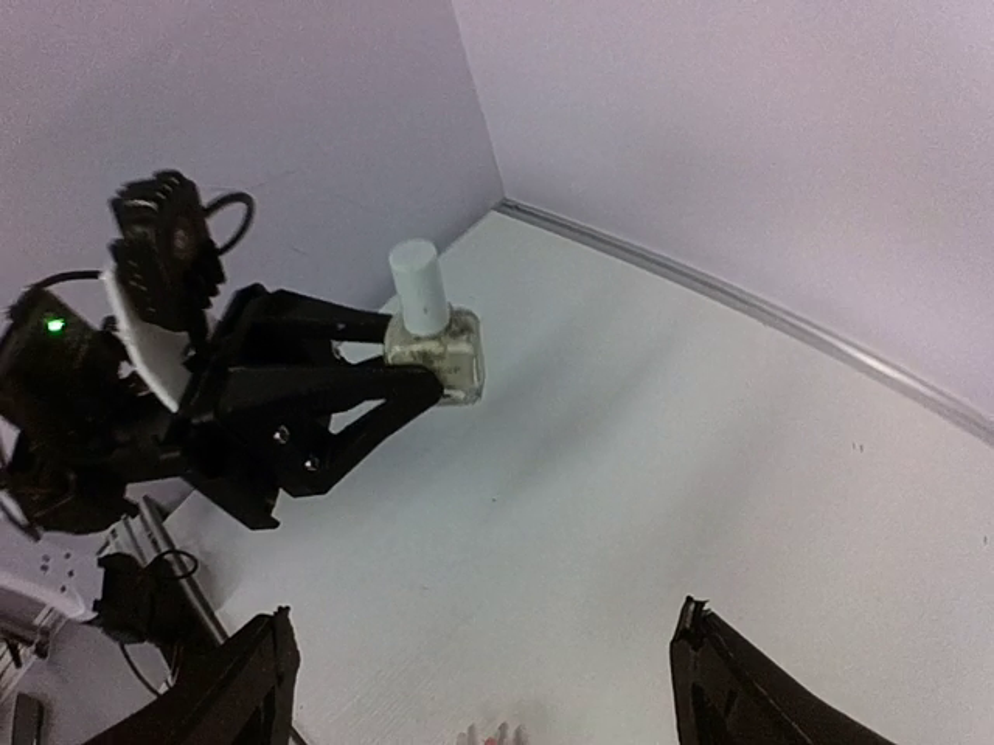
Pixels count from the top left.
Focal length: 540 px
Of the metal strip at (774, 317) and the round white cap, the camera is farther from the metal strip.
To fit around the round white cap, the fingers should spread 1.5cm.
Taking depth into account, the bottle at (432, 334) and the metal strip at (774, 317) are 57.5cm apart.
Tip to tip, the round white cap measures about 3.2cm.
